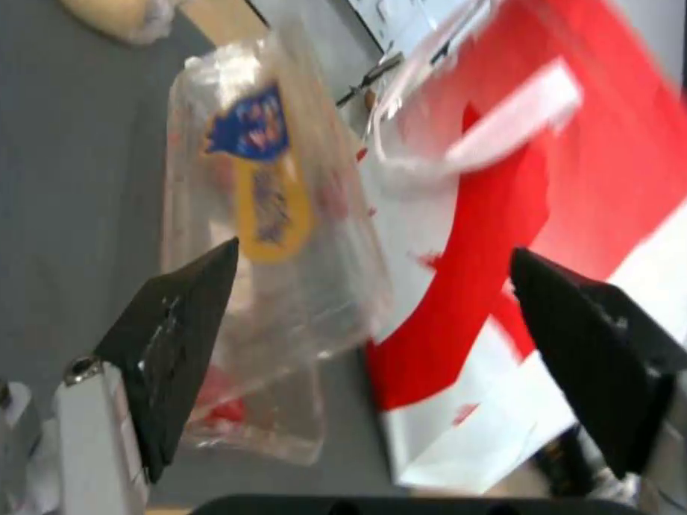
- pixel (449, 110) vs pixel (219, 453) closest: pixel (219, 453)
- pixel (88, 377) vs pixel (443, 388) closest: pixel (88, 377)
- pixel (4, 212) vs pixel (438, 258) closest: pixel (4, 212)
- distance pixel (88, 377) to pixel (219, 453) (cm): 12.5
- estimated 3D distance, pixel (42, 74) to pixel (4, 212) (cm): 7.6
